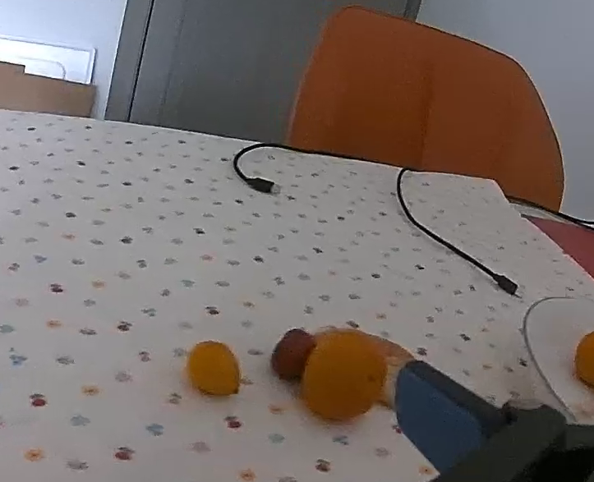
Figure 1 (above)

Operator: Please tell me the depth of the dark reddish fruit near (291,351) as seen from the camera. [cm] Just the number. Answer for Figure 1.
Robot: 31.4
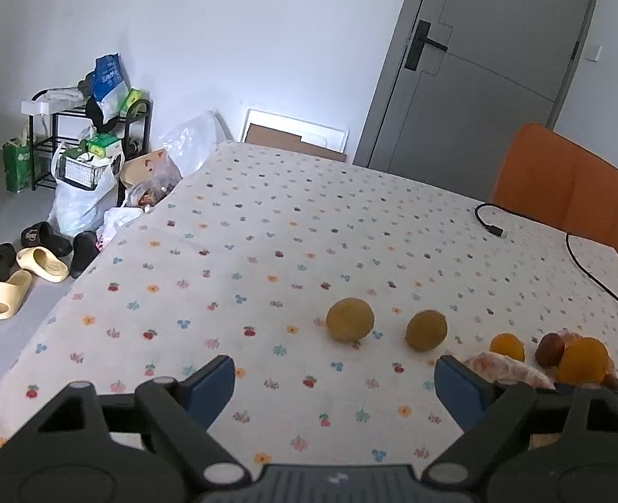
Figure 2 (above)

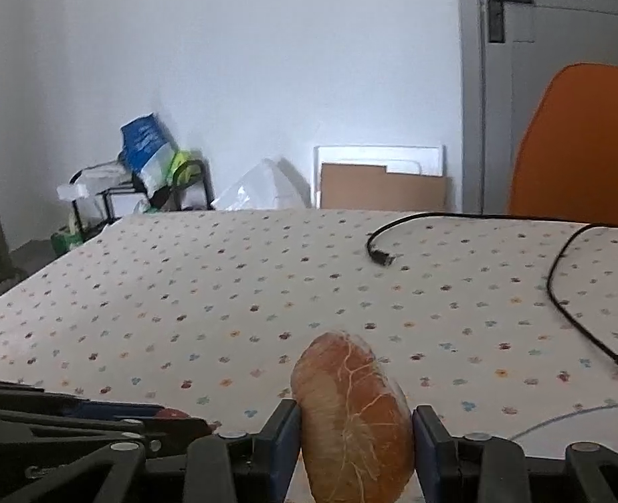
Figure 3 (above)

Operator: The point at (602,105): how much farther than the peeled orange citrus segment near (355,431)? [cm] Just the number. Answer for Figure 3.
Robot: 44.9
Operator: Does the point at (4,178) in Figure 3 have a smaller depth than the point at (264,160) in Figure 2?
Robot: no
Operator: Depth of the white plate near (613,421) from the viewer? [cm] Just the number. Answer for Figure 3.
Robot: 17.6
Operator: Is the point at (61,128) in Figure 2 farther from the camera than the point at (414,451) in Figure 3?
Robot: yes
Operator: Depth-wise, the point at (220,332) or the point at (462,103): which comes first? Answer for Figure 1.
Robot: point at (220,332)
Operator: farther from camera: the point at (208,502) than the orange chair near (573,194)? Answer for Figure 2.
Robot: no
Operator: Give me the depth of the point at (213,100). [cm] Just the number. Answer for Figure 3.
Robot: 191.7
